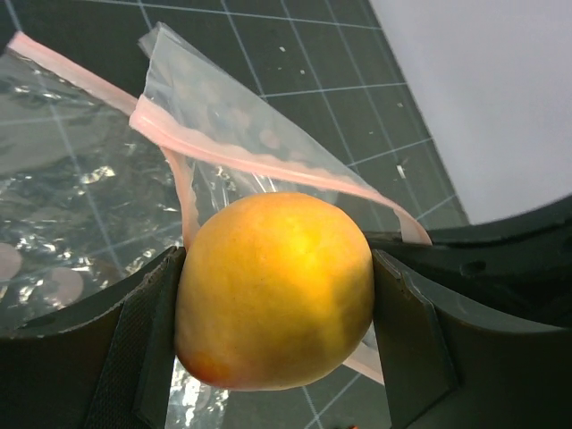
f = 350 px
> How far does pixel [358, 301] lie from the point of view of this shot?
About 0.119 meters from the camera.
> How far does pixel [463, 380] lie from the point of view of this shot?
About 0.069 meters from the camera.
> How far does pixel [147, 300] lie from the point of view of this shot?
About 0.099 meters from the camera.
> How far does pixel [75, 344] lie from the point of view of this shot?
About 0.065 meters from the camera.
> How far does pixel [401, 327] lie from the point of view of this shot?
About 0.103 meters from the camera.
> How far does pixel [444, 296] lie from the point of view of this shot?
About 0.092 meters from the camera.
